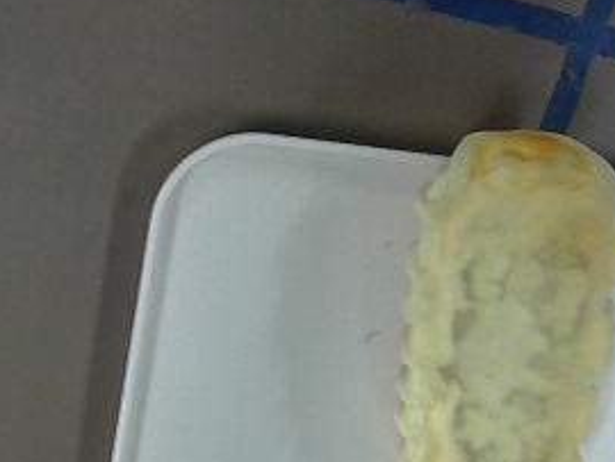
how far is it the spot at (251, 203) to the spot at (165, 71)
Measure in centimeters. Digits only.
5.5
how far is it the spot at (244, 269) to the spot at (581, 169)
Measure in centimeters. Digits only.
11.6
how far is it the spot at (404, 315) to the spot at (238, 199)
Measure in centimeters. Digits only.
6.9
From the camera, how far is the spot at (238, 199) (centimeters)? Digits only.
37.0
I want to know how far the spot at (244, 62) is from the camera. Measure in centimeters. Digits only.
35.7
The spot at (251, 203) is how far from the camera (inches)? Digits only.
14.6
